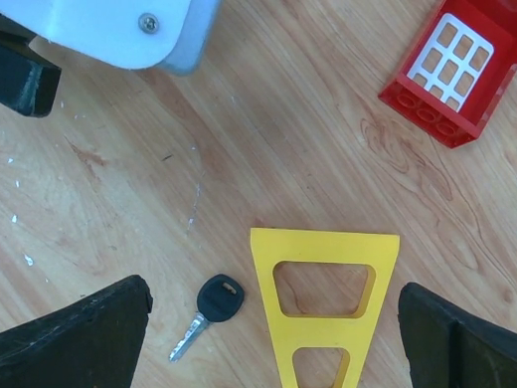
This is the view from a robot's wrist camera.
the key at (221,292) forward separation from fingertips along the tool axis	6.2 cm
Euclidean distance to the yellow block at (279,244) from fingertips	11.4 cm
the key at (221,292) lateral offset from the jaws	3.7 cm left
